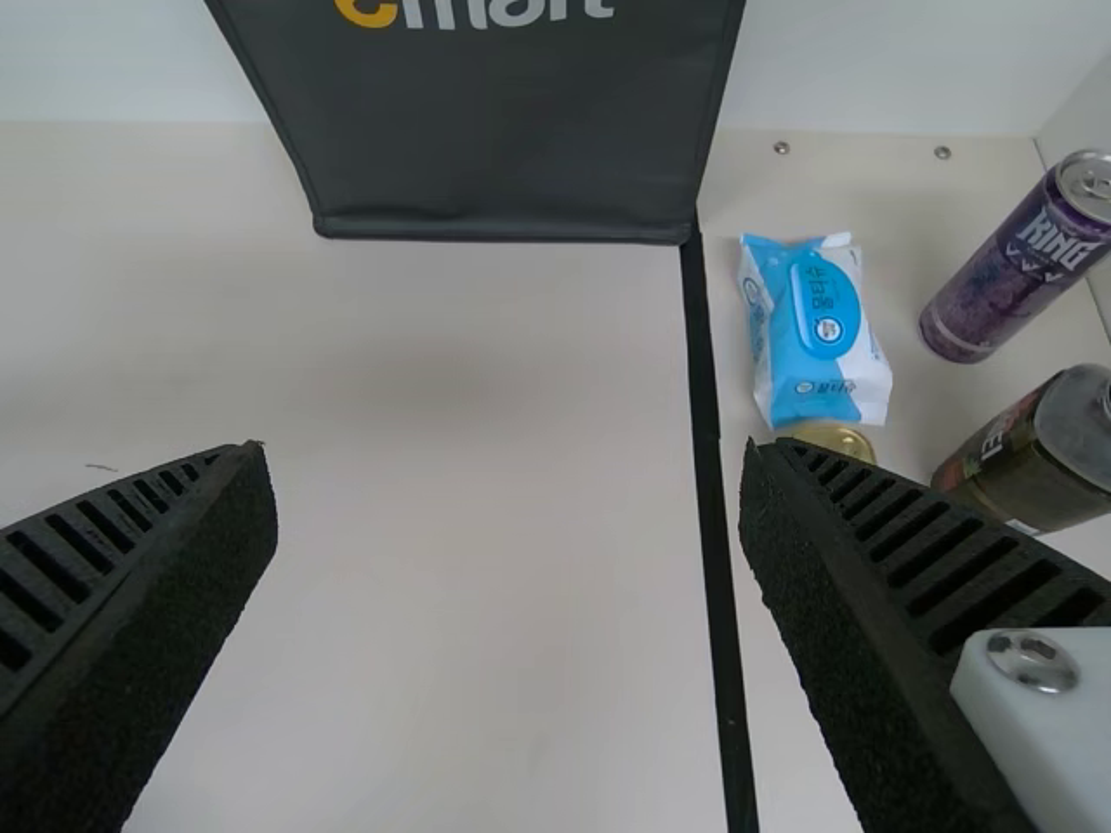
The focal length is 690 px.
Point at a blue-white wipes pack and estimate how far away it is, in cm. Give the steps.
Position in the image: (823, 368)
Edge pixels: (751, 338), (867, 322)
Apparent size = √((867 - 751)² + (338 - 322)²) = 117 px
True size ≈ 7.5 cm
Depth = focal length · true size / apparent size = 690 · 7.5 / 117 = 44.2 cm
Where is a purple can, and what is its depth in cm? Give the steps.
Position in the image: (1054, 235)
Edge pixels: (999, 230), (1061, 292)
Apparent size = √((1061 - 999)² + (292 - 230)²) = 88 px
True size ≈ 5.3 cm
Depth = focal length · true size / apparent size = 690 · 5.3 / 88 = 41.6 cm
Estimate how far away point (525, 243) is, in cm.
54.1
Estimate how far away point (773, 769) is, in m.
0.388
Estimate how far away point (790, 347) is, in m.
0.449
